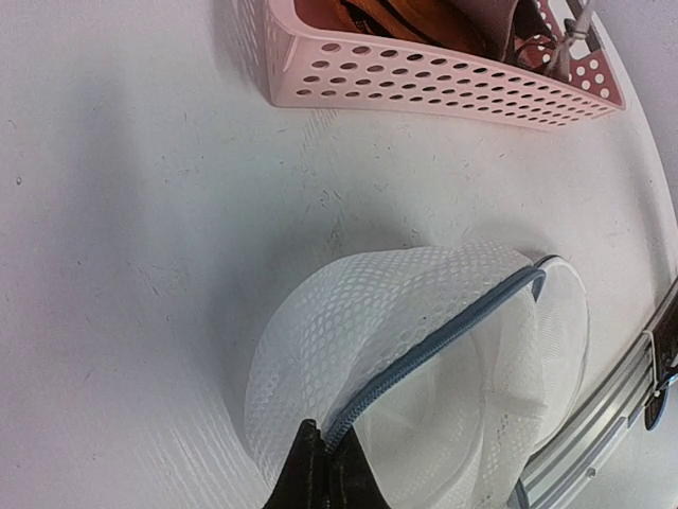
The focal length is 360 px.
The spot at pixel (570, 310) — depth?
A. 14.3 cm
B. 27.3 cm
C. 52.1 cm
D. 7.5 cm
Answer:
B
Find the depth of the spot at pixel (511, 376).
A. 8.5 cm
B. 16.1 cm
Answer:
B
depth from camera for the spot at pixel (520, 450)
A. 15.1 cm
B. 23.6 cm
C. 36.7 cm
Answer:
A
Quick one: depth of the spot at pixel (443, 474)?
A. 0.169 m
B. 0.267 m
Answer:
A
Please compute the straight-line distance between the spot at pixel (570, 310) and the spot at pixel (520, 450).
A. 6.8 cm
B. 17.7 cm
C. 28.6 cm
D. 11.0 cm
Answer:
B
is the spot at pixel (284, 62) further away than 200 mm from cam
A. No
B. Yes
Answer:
A
